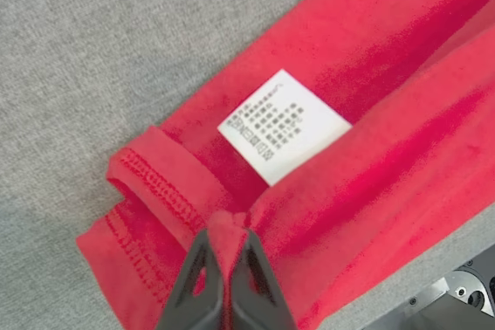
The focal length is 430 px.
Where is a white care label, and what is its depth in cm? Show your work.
Pixel: (281, 127)
Edge pixels: (247, 161), (316, 96)
Size in pixels = sqrt((316 - 247)**2 + (161 - 96)**2) = 95 px
Actual size ~ 2.9 cm
Depth = focal length * actual size / size in pixels = 430 * 2.9 / 95 = 13.1 cm
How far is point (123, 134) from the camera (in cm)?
15.8
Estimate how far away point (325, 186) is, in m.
0.128
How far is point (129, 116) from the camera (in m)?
0.157
